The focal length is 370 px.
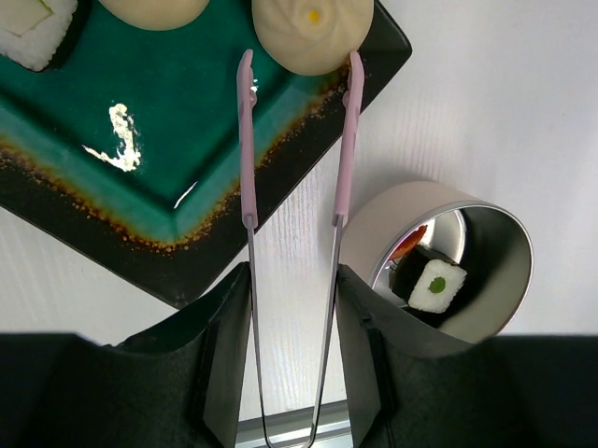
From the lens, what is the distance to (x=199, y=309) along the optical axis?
96 millimetres

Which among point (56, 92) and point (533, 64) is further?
point (533, 64)

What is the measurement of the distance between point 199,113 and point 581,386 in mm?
206

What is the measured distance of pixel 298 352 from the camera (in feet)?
0.965

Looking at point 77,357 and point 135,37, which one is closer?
point 77,357

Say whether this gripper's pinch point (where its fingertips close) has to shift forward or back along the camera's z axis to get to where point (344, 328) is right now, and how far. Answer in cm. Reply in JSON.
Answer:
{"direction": "back", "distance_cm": 3.1}

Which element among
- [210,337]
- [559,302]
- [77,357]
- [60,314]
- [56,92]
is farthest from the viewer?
[559,302]

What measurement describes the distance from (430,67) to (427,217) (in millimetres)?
104

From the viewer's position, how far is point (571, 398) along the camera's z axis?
0.031m

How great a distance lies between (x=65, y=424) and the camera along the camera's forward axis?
0.034m

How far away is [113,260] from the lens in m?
0.206

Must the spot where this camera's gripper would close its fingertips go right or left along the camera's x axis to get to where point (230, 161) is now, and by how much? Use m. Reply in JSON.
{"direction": "left", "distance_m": 0.039}

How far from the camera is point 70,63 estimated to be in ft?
0.594

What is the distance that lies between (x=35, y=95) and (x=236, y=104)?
3.97 inches

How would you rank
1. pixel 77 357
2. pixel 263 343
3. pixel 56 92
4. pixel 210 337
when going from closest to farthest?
1. pixel 77 357
2. pixel 210 337
3. pixel 56 92
4. pixel 263 343

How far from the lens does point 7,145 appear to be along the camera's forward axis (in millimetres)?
180

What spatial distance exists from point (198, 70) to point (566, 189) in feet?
0.984

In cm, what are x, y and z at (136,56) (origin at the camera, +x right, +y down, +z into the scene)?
(-8.5, -8.9, 18.7)

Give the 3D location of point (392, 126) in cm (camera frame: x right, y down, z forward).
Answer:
(6.2, -6.8, 24.3)

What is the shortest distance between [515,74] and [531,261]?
5.12 inches

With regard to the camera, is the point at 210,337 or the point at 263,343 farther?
the point at 263,343

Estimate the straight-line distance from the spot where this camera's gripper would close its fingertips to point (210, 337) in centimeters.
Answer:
7.3

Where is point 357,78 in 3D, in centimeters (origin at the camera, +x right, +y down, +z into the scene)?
(2.9, -7.5, 18.3)

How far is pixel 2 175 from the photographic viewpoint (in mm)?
179

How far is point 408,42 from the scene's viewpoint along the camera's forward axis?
0.203m

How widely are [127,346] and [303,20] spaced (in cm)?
15.7

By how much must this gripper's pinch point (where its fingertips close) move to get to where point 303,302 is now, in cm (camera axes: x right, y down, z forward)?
(0.4, 3.8, 12.8)
